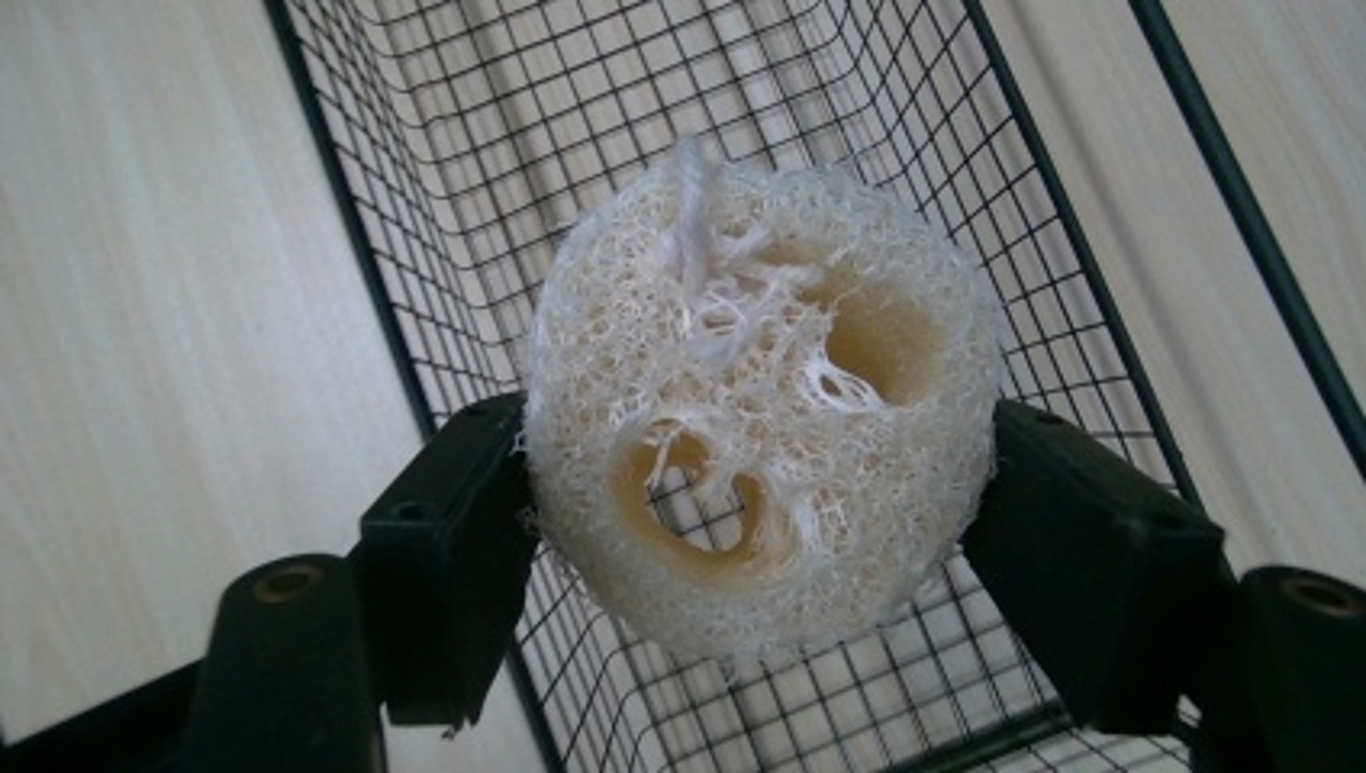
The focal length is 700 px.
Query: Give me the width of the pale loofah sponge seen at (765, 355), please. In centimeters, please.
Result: approx. 5 centimeters
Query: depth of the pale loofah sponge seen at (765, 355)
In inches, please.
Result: approx. 3 inches
